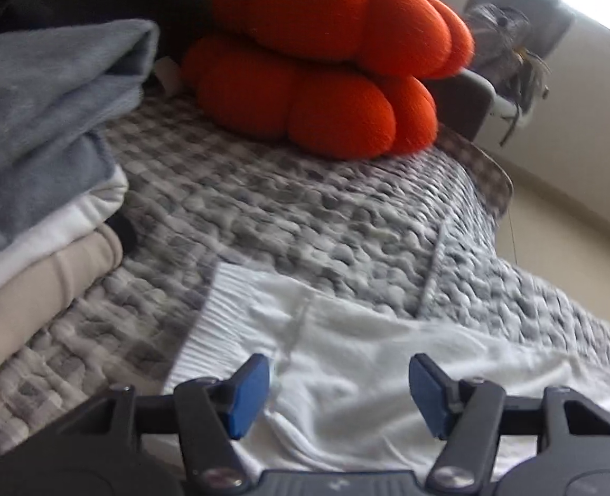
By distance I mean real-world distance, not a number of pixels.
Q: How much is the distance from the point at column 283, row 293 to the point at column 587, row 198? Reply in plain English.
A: The direct distance between the point at column 283, row 293 and the point at column 587, row 198 works out to 2.32 m.
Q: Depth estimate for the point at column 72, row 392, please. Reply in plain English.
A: The point at column 72, row 392 sits 0.17 m from the camera.
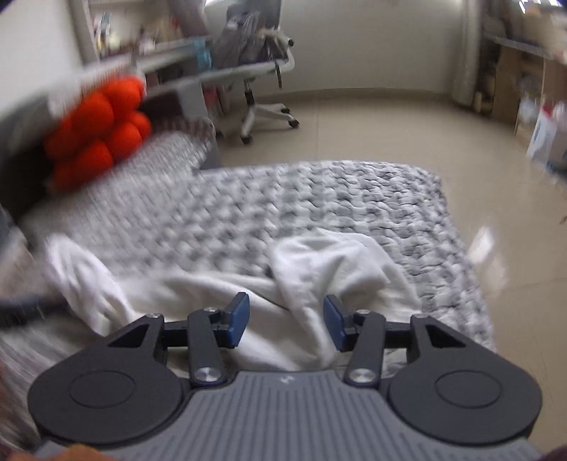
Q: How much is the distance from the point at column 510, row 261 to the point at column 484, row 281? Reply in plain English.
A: The direct distance between the point at column 510, row 261 and the point at column 484, row 281 works out to 0.16 m.
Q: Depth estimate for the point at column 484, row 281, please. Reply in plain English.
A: The point at column 484, row 281 sits 0.62 m from the camera.
